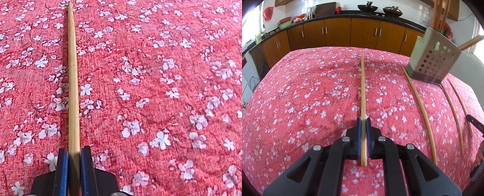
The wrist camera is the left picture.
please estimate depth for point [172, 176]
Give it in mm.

118 mm.

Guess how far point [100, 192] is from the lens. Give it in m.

0.083 m.

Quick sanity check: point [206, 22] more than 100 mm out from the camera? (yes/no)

Yes.

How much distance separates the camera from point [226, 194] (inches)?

4.3 in.

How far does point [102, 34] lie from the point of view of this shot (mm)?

202 mm.

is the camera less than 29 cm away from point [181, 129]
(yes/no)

Yes.

